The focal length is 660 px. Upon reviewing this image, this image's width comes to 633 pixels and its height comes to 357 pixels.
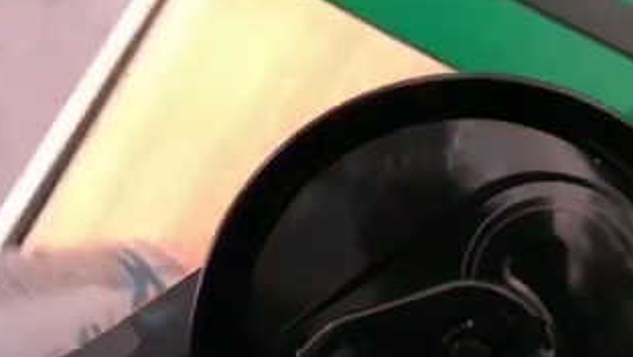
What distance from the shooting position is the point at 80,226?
30.8 cm

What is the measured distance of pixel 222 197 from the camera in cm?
29.4

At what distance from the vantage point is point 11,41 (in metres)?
1.393

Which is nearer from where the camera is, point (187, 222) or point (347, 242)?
point (347, 242)

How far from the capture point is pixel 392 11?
33.2 cm

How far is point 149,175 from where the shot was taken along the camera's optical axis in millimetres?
302

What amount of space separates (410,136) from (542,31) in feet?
0.856

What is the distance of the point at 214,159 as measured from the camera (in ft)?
0.972

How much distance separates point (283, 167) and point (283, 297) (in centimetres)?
1.6

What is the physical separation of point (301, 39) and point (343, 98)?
33 millimetres

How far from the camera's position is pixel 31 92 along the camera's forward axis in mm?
1376

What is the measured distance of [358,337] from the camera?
3.03 inches

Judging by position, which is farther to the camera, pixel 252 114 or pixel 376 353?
pixel 252 114

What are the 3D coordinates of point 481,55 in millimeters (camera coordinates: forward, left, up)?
(320, -83, 61)

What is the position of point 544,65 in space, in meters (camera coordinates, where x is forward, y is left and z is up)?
(0.313, -0.113, 0.055)

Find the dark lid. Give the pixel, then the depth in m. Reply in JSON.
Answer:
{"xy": [469, 303], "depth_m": 0.075}

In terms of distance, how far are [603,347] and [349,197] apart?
0.035m
